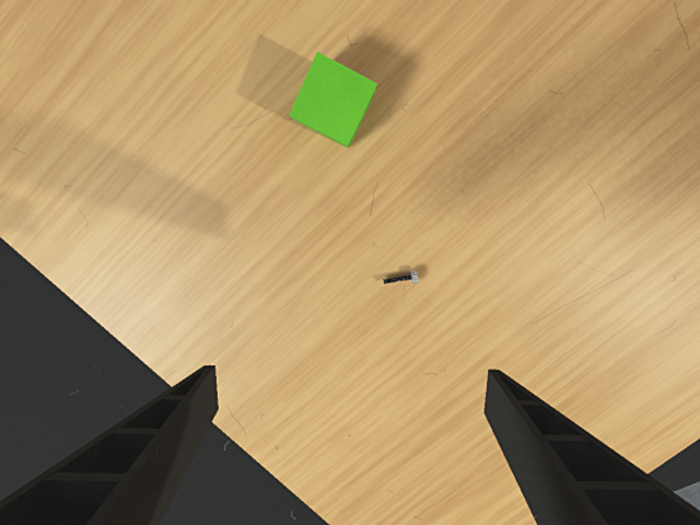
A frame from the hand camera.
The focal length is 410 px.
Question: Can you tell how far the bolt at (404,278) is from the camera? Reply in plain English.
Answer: That's 20.7 cm.

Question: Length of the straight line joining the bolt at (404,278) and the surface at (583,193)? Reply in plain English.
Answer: About 9.6 cm apart.

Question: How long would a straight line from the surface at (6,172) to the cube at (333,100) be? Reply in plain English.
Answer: Straight line: 16.7 cm.

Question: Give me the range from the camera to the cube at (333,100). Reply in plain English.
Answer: Depth: 16.7 cm.

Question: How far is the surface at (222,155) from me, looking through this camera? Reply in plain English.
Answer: 19.9 cm, roughly.

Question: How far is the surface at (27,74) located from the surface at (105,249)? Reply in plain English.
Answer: About 8.7 cm.

